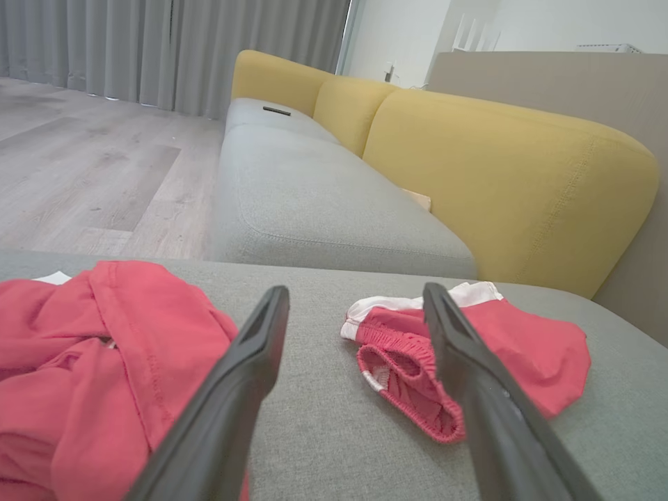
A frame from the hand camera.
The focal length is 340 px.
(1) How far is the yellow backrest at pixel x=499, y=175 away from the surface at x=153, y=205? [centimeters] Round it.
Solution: 122
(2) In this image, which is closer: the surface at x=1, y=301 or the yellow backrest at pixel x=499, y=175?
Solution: surface at x=1, y=301
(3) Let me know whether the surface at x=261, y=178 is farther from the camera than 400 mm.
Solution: yes
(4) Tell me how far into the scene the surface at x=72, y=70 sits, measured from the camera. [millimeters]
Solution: 2965
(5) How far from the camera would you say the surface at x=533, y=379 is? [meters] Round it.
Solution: 0.29
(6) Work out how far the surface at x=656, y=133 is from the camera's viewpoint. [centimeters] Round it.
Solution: 75
